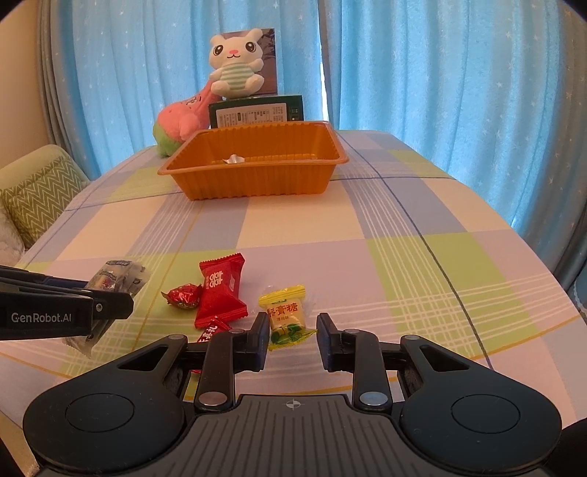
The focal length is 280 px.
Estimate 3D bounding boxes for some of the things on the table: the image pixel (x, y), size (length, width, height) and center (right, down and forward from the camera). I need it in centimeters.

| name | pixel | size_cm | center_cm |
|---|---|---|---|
| red candy packet | [219, 300] | [5.9, 4.6, 3.1] | [-6.2, 4.5, 22.9] |
| red candy packet | [186, 296] | [3.6, 1.5, 2.0] | [-9.7, 5.5, 22.6] |

